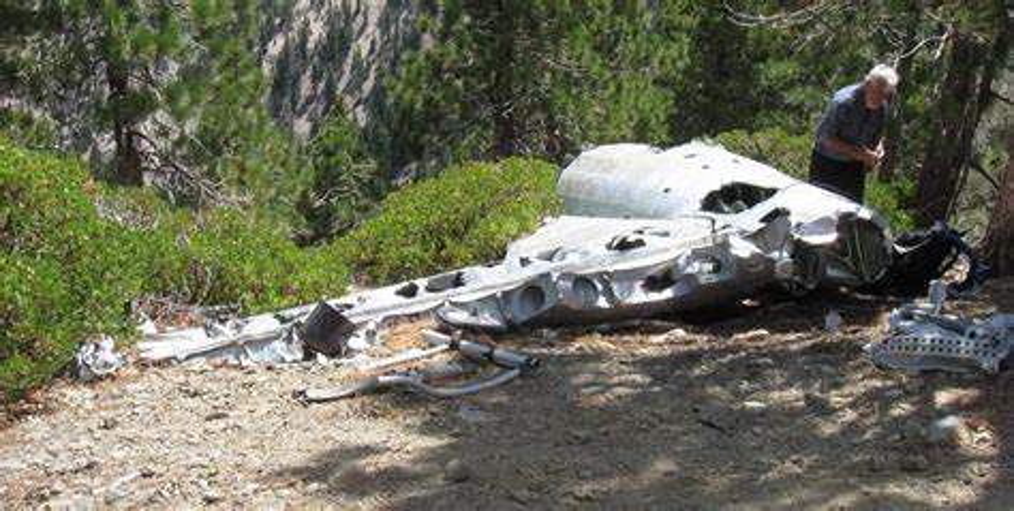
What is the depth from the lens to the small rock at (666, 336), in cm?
688.9
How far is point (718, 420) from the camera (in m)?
5.258
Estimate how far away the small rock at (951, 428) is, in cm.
484.0
